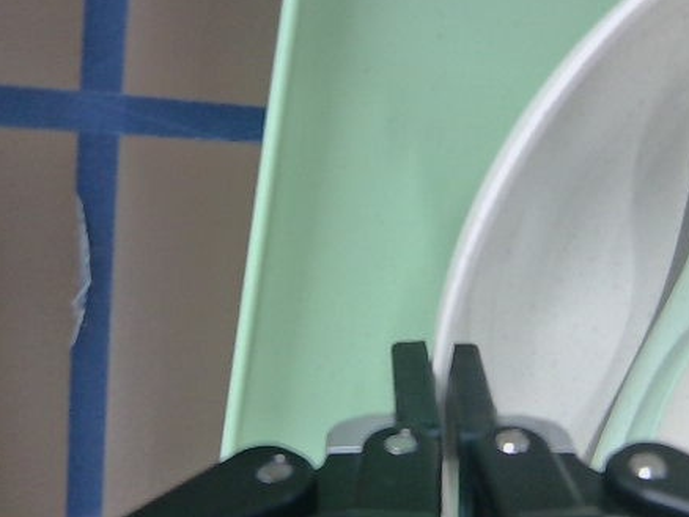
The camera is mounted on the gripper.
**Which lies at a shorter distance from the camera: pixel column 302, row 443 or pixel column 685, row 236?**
Pixel column 685, row 236.

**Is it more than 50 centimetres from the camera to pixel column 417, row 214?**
No.

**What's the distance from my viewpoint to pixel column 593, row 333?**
18.6 centimetres.

